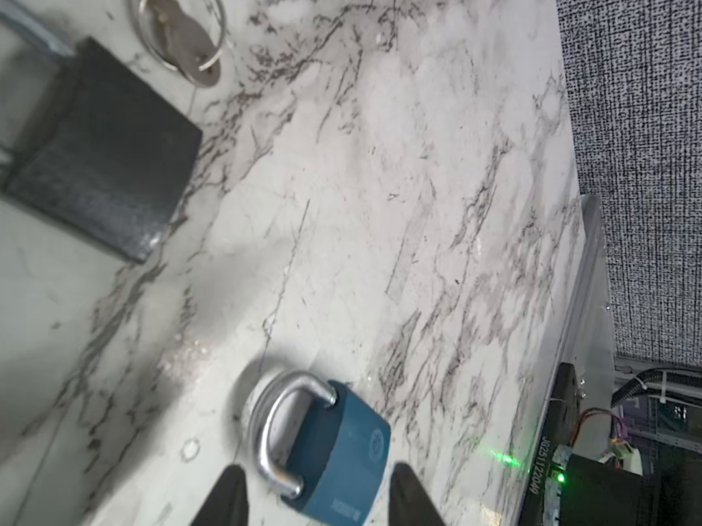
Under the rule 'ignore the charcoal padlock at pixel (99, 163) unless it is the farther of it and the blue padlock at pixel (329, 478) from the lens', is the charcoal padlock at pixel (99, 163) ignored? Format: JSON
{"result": "yes"}
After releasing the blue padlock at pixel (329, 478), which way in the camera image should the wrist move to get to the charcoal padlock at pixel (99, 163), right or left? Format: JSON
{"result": "left"}
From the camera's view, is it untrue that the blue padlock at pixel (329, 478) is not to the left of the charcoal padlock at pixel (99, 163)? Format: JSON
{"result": "no"}
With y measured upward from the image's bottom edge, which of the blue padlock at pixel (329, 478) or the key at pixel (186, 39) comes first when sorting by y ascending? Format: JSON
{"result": "the blue padlock"}
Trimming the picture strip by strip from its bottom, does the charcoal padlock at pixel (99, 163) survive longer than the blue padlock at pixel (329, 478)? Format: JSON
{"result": "yes"}
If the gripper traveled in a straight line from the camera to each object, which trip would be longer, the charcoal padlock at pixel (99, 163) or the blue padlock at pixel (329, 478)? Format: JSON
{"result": "the blue padlock"}
